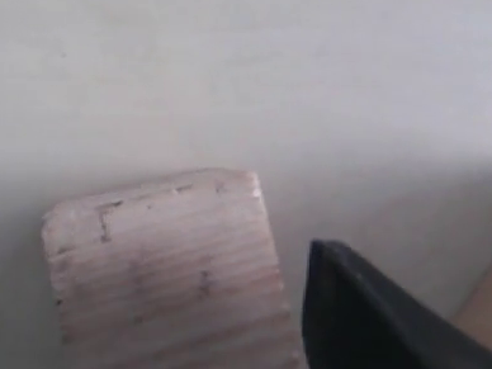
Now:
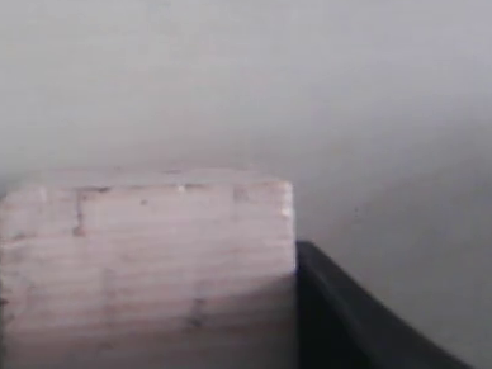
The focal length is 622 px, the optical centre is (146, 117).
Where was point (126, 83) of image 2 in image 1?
[18, 122]
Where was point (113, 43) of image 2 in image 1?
[8, 85]
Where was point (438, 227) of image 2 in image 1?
[285, 261]
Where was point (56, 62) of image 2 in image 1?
out of view
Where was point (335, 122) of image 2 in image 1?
[203, 166]
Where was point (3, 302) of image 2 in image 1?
moved
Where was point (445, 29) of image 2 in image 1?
[296, 91]
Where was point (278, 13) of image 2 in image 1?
[158, 68]
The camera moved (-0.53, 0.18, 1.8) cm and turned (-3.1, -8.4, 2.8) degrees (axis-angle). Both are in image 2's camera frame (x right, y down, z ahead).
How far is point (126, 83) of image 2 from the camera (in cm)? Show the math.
In image 1: (18, 122)
Lens distortion: small
Without the rotation = (18, 122) rotated by (3.1, 8.4, -2.8) degrees = (110, 92)
Disparity in x = 110 - 126 = -16 px
Pixels from centre = 110 - 146 = -36 px
Depth = (focal length * move right - pixels from centre * move ahead) / disparity = (622 * (-0.53) - (-36) * 1.8) / (-16) = (-329.66 - (-64.8)) / (-16) = -264.86 / (-16) = 16.6 cm
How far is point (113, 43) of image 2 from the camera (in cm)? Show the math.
In image 1: (8, 85)
Lens distortion: small
Without the rotation = (8, 85) rotated by (3.1, 8.4, -2.8) degrees = (99, 57)
Disparity in x = 99 - 113 = -14 px
Pixels from centre = 99 - 146 = -47 px
Depth = (focal length * move right - pixels from centre * move ahead) / disparity = (622 * (-0.53) - (-47) * 1.8) / (-14) = (-329.66 - (-84.6)) / (-14) = -245.06 / (-14) = 17.5 cm
